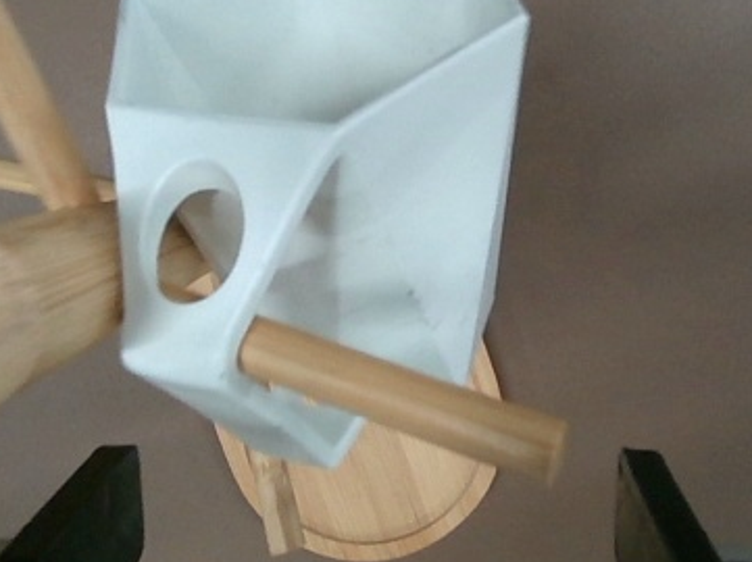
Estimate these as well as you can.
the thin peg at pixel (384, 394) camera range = 12.3 centimeters
